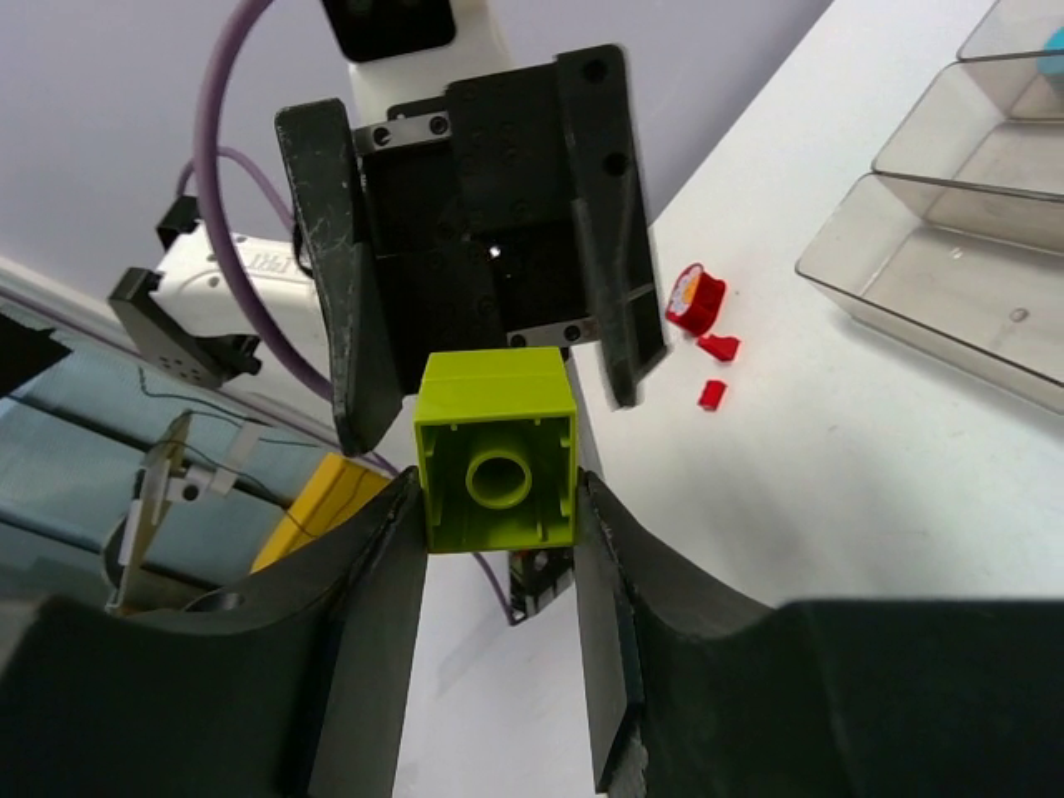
| the lime-green lego located at column 496, row 408 width across | 1.2 inches |
| the lime-green lego located at column 496, row 408 length | 1.8 inches |
